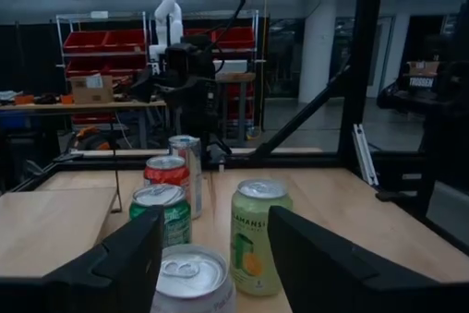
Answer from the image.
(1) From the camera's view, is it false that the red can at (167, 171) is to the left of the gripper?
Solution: no
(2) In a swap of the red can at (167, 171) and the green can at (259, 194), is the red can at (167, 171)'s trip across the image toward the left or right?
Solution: right
